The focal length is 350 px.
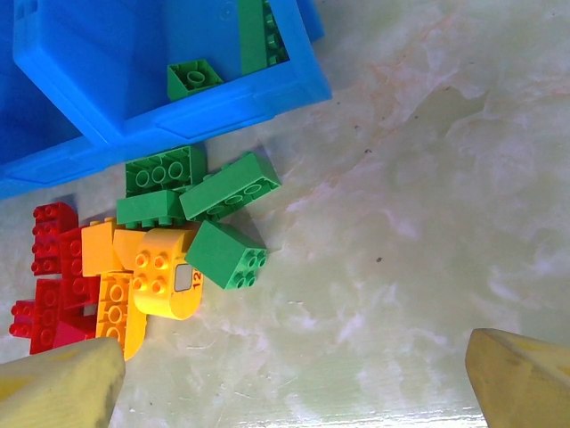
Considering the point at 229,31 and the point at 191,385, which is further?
the point at 229,31

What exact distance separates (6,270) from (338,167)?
35.1 centimetres

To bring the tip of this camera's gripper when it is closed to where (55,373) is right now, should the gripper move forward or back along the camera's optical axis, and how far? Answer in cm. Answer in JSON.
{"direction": "back", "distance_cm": 2.2}

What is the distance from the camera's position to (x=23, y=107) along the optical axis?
324mm

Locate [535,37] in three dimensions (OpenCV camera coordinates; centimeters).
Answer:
(14.8, -10.5, 20.4)

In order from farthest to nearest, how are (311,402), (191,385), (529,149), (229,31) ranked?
(229,31), (191,385), (311,402), (529,149)

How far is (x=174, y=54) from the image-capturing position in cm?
29.7

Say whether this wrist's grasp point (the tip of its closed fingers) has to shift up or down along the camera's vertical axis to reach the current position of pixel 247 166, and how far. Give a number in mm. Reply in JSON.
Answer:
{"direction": "up", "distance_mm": 68}

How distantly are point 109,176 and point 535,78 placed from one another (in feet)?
1.083

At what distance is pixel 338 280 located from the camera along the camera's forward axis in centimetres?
22.8

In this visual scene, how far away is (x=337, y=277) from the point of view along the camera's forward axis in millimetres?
229

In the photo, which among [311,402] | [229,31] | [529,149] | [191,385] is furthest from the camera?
[229,31]

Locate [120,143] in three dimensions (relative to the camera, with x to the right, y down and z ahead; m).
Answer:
(-0.118, -0.050, 0.243)

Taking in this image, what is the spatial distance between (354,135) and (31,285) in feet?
1.095

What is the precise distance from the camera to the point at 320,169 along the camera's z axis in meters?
0.242

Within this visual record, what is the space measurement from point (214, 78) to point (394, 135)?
0.144 m

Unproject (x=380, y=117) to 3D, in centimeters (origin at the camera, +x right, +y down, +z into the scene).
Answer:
(6.2, -6.5, 23.1)

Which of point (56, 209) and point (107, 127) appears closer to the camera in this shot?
point (107, 127)

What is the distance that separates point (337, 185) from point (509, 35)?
13.8 centimetres

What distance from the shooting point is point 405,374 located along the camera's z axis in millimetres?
207

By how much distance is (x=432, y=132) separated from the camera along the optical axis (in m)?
0.218

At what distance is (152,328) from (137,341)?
0.015 meters

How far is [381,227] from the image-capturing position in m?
0.223

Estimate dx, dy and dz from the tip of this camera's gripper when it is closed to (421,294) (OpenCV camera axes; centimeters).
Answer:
(8.0, 1.2, 11.6)

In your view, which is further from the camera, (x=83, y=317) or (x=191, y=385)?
(x=83, y=317)

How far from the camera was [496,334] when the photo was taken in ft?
0.274

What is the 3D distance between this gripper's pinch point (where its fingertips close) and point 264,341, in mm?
158
